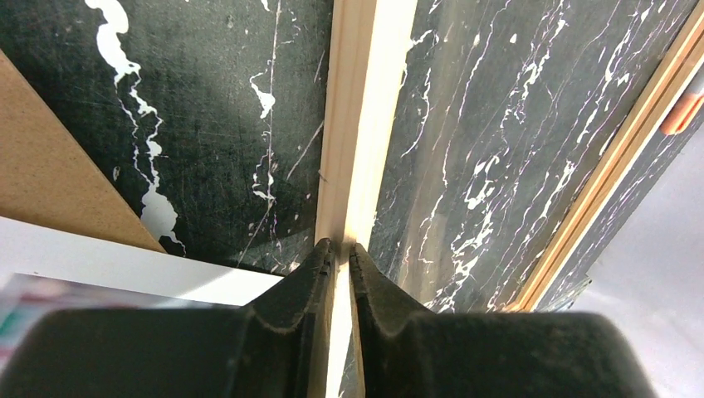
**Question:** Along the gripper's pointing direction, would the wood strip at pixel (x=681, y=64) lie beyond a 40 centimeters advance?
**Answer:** No

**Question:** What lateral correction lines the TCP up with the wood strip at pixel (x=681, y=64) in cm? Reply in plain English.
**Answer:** The left/right gap between the gripper fingers and the wood strip at pixel (x=681, y=64) measures 28.0 centimeters to the right.

